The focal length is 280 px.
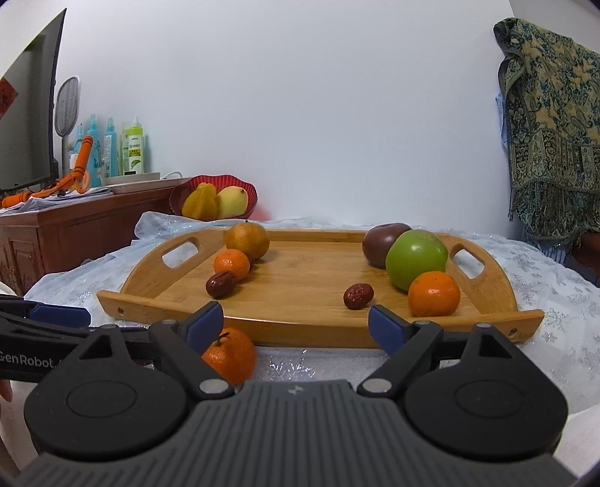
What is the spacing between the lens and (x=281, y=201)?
77.7 centimetres

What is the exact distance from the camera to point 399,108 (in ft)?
2.120

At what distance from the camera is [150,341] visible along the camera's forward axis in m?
0.079

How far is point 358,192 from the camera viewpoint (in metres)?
0.725

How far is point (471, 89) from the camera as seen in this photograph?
0.578 metres

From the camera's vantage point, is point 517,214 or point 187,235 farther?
point 517,214

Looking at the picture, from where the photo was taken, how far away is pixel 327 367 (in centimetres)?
16.8

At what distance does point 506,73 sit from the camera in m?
0.510

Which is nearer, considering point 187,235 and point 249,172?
point 187,235

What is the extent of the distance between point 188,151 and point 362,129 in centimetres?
52.9

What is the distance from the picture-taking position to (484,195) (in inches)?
25.25

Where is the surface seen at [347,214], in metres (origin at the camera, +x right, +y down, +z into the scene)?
(0.134, -0.068, 0.746)

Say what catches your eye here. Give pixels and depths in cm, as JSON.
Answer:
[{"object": "wooden tray", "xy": [300, 329], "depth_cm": 17.7}]

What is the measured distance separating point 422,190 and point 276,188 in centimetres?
39.8

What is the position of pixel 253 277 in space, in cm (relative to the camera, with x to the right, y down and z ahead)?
(-4.7, 4.0, 29.6)

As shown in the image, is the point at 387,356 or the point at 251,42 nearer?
the point at 387,356

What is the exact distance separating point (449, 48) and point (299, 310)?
80.2 centimetres

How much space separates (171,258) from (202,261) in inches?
2.19
